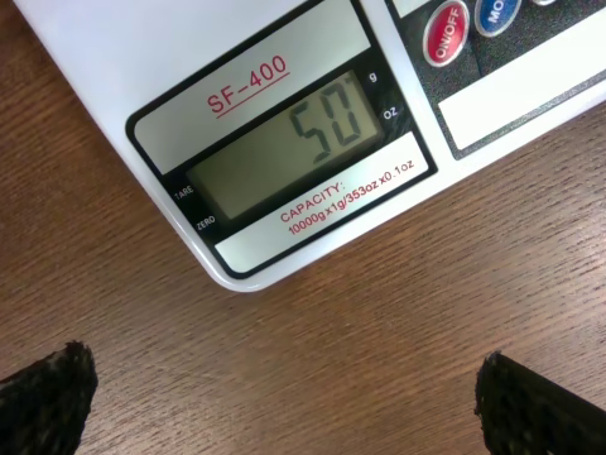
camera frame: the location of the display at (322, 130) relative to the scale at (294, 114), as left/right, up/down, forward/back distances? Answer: Right 7 millimetres, then down 4 millimetres, then forward 2 millimetres
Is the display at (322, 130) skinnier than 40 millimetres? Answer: Yep
